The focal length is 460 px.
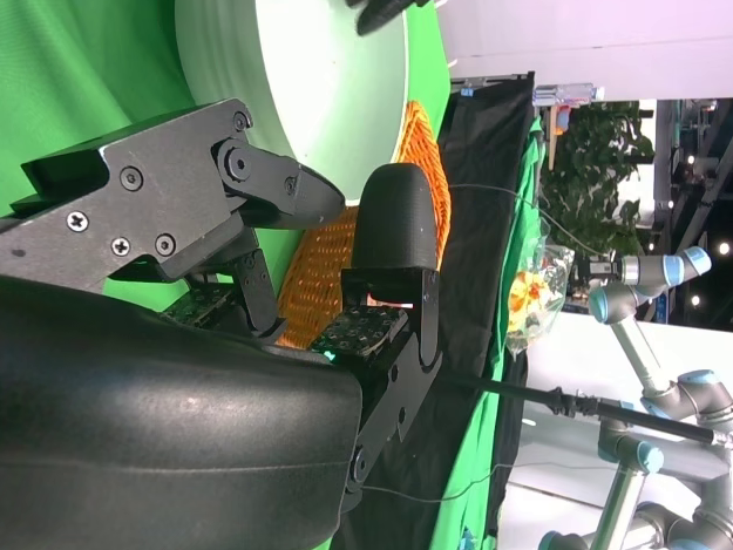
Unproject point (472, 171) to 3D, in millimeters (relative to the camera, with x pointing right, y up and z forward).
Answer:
(255, 249, 1095)

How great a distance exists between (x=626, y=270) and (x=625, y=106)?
3.214 meters

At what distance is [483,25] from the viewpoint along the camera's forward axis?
2.059 meters

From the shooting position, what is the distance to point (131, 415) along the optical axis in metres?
0.065

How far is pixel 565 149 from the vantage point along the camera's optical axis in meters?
3.696

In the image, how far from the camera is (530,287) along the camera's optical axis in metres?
1.000

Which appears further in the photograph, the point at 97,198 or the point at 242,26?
the point at 242,26

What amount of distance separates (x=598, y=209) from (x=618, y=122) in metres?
0.721

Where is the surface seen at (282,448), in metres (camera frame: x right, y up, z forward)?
(-0.016, -0.033, 0.085)

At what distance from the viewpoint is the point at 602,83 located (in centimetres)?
215.5

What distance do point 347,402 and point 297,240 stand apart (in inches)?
12.56

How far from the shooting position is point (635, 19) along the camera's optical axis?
1.863m

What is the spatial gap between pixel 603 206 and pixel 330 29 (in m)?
3.797

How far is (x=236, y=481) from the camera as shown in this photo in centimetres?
7.8

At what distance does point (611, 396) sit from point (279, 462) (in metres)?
1.745

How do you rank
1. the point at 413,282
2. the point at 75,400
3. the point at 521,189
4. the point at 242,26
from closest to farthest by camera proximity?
the point at 75,400 < the point at 413,282 < the point at 242,26 < the point at 521,189

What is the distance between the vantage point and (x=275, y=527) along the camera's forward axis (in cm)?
8.5

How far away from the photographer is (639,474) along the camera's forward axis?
3.764ft

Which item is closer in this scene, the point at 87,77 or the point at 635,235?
the point at 87,77

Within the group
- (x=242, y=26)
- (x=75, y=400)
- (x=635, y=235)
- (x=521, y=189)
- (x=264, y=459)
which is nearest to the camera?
(x=75, y=400)

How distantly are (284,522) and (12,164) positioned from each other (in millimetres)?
200

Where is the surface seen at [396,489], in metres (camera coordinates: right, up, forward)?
(0.056, -0.392, 0.826)

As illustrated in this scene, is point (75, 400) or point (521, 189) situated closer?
point (75, 400)
